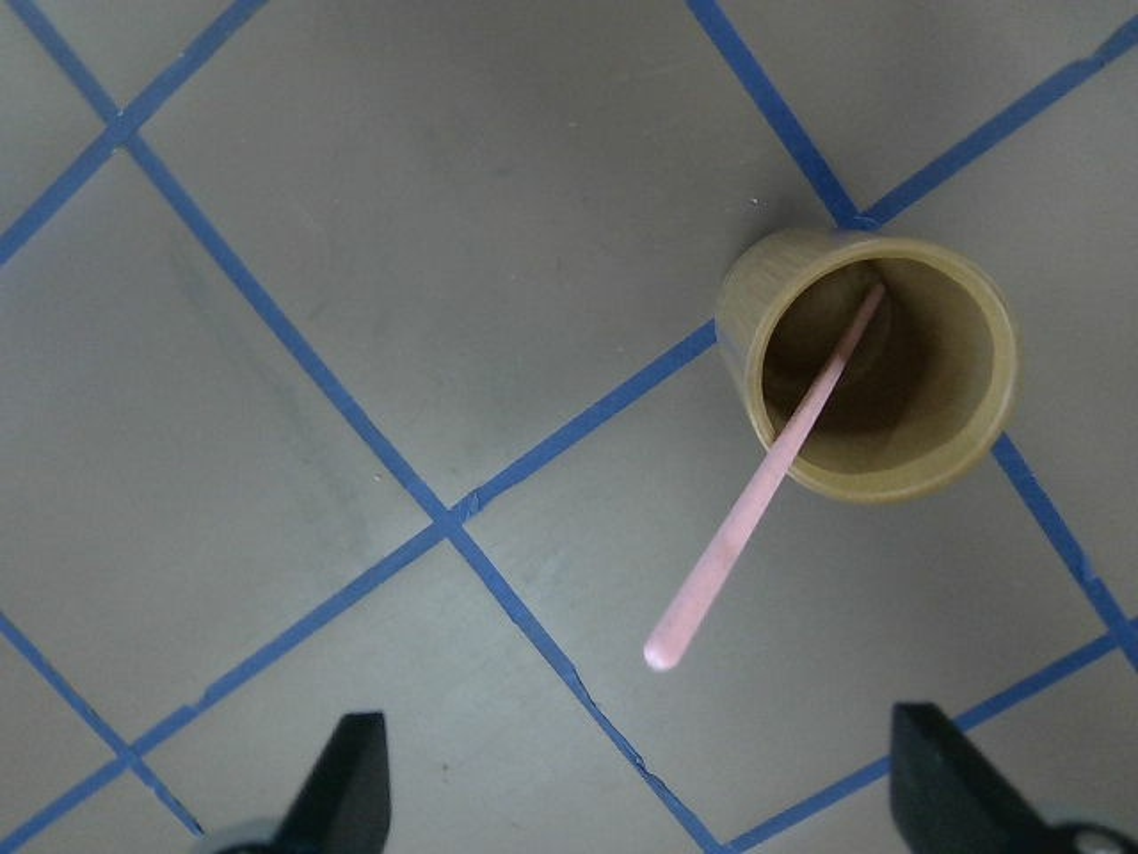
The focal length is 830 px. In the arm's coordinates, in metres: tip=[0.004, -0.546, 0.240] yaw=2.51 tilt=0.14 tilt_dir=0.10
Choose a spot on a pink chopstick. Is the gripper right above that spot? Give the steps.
Pink chopstick: at (678, 627)
Where the gripper would land: (638, 648)
Gap right in the image ≈ 0.010 m
Gap up in the image ≈ 0.005 m
Image right, in the arm's axes = (cos(yaw), sin(yaw)) = (cos(2.51), sin(2.51)) = (-0.807, 0.590)
Image up, in the arm's axes = (-sin(yaw), cos(yaw)) = (-0.590, -0.807)
Move = gap right × image right + gap up × image up = 0.010 × (-0.807, 0.590) + 0.005 × (-0.590, -0.807) = (-0.011, 0.002) m
Target = tip + move = (0.004, -0.546) + (-0.011, 0.002) = (-0.007, -0.544) m
Distance to move = √((-0.011)² + 0.002²) = 0.011 m
Lined up (within 0.02 m)? 0.011 < 0.02, so yes
